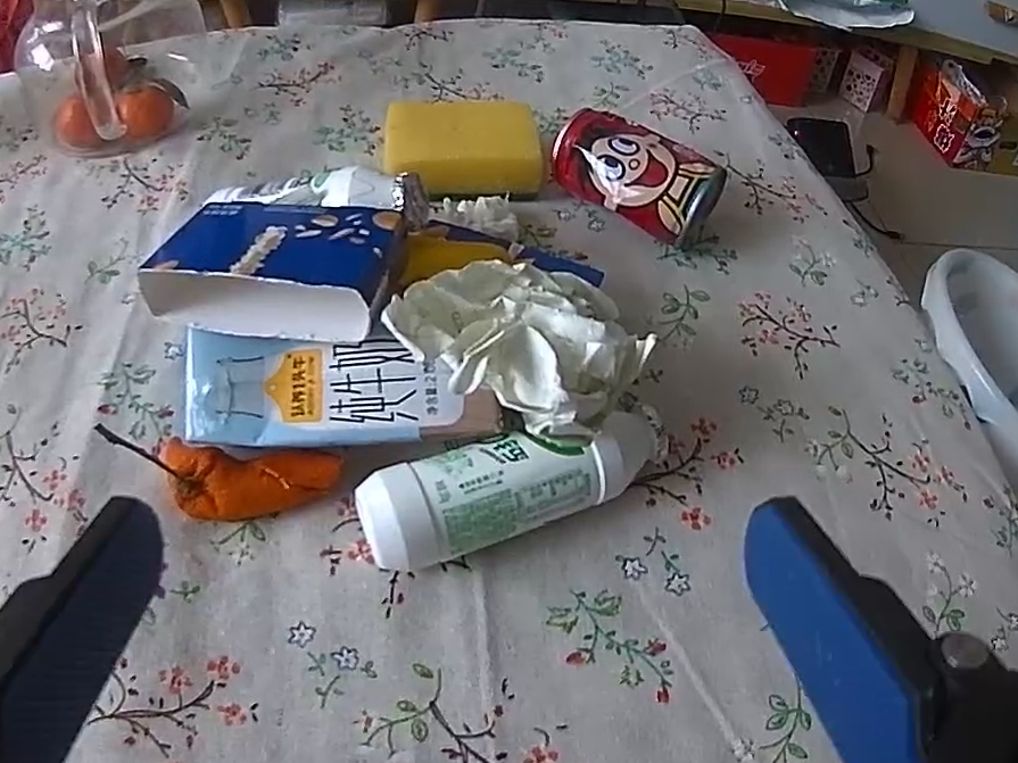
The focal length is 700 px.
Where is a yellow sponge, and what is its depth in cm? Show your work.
Position in the image: (464, 147)
Endpoints: (383, 149), (545, 149)
Apparent span = 545 - 383 = 162 px
True span ≈ 8.7 cm
Distance = focal length * true span / apparent span = 700 * 8.7 / 162 = 37.6 cm
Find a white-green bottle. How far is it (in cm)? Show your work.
Position in the image: (501, 488)
Endpoints: (494, 436), (522, 535)
Apparent span = sqrt((522 - 494)^2 + (535 - 436)^2) = 103 px
True span ≈ 3.7 cm
Distance = focal length * true span / apparent span = 700 * 3.7 / 103 = 25.1 cm
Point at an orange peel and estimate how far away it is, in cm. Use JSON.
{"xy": [248, 475], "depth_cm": 25.0}
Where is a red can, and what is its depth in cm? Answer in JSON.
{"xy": [636, 174], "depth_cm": 34.3}
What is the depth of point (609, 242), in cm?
36.6
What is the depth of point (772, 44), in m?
1.009
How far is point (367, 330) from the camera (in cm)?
23.7
